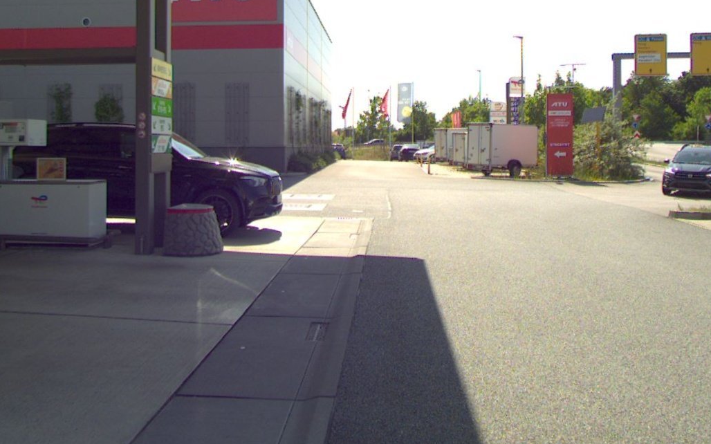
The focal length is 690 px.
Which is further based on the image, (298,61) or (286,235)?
(298,61)

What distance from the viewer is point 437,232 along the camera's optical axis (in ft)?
40.1

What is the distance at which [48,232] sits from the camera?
30.8 feet

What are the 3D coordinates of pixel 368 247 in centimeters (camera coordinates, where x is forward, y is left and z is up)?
(1017, -18, -34)

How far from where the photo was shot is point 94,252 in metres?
9.22

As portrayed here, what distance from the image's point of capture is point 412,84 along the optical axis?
70.6 meters

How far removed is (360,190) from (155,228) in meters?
12.4

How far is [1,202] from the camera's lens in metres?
9.37

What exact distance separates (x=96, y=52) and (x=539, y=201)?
42.1 feet

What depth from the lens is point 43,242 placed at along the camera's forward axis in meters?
9.37

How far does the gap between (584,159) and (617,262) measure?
24.9m

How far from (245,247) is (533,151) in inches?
981

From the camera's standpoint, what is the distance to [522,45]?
137 feet

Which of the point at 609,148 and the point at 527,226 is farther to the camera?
the point at 609,148

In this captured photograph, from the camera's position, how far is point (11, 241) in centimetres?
942

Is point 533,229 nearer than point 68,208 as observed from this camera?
No

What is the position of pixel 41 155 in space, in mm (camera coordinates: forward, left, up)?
(9520, 4461, 890)

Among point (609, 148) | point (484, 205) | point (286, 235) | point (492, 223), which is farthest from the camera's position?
point (609, 148)

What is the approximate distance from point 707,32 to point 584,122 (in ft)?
76.7

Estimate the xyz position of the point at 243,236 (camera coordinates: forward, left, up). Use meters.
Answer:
(11.15, 1.82, -0.23)

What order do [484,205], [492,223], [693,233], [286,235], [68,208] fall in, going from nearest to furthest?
1. [68,208]
2. [286,235]
3. [693,233]
4. [492,223]
5. [484,205]

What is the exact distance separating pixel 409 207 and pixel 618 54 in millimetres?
40732

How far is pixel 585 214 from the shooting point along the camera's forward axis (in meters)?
15.4
